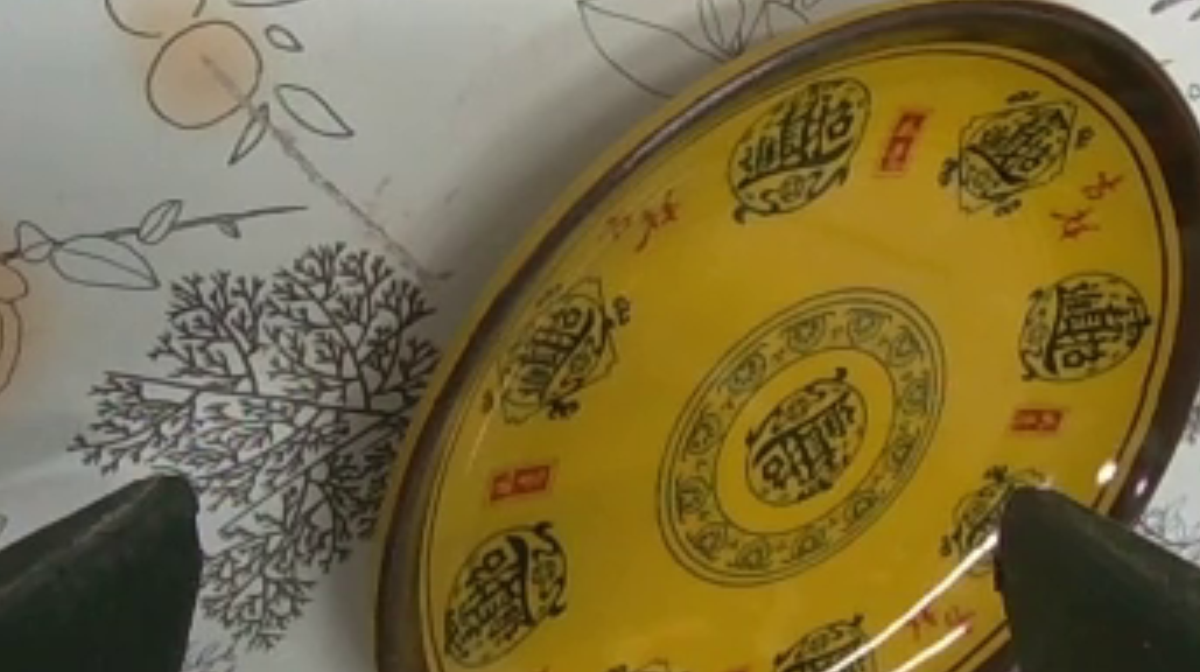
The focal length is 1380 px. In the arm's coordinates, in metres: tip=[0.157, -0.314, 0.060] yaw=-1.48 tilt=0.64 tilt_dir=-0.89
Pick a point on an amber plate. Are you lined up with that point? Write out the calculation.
Amber plate: at (897, 278)
Where the gripper would land, going straight down: (471, 389)
Gap right in the image ≈ 0.075 m
Gap up in the image ≈ -0.006 m (measured in the arm's xy plane; from this camera angle, the point appears above the landing spot)
Image right, in the arm's axes = (cos(yaw), sin(yaw)) = (cos(-1.48), sin(-1.48)) = (0.091, -0.996)
Image up, in the arm's axes = (-sin(yaw), cos(yaw)) = (0.996, 0.091)
Move = gap right × image right + gap up × image up = 0.075 × (0.091, -0.996) + (-0.006) × (0.996, 0.091) = (0.001, -0.075) m
Goal = tip + move = (0.157, -0.314) + (0.001, -0.075) = (0.158, -0.389) m
Length of the move = √(0.001² + (-0.075)²) = 0.075 m
Lined up (within 0.02 m)? 0.075 ≥ 0.02, so no
